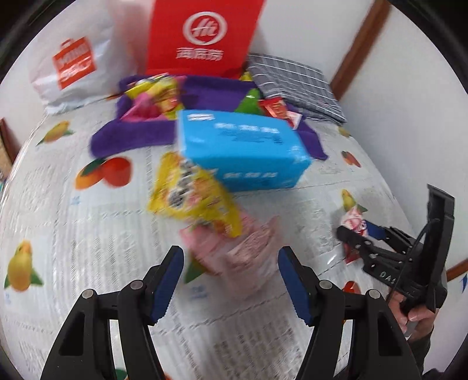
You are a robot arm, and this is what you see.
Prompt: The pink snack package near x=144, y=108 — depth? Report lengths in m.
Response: About 0.202m.

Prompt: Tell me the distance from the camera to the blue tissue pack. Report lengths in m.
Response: About 0.170m.

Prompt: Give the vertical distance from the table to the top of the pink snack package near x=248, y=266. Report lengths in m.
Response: About 0.028m.

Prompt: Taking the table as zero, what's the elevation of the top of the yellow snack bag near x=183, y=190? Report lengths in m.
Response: About 0.058m.

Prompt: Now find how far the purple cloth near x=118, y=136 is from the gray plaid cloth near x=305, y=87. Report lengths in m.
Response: About 0.526m.

